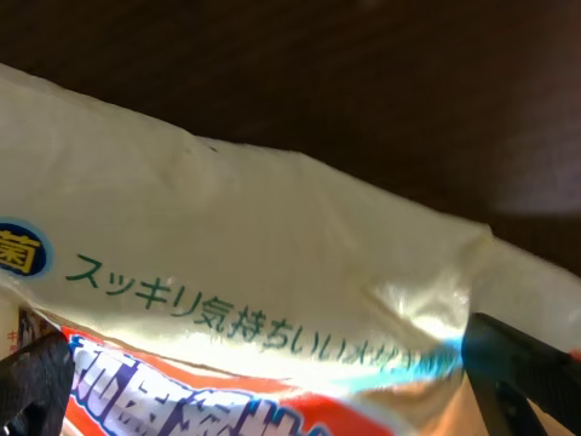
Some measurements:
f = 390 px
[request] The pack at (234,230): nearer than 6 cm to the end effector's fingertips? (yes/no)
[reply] Yes.
